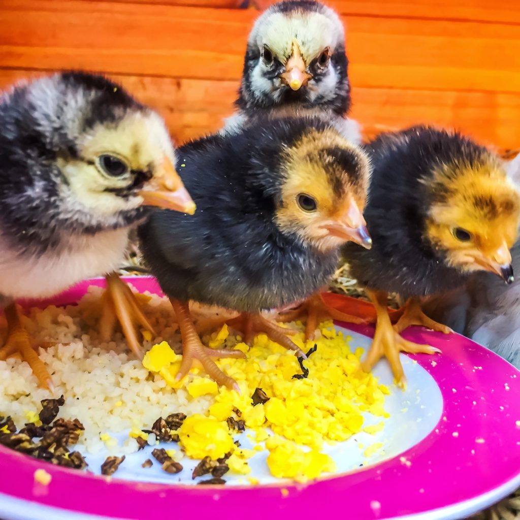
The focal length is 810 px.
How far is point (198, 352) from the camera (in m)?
0.286
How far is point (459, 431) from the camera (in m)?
0.258
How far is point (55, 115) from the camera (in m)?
0.238
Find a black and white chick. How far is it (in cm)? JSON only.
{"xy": [257, 226], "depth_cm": 26.0}
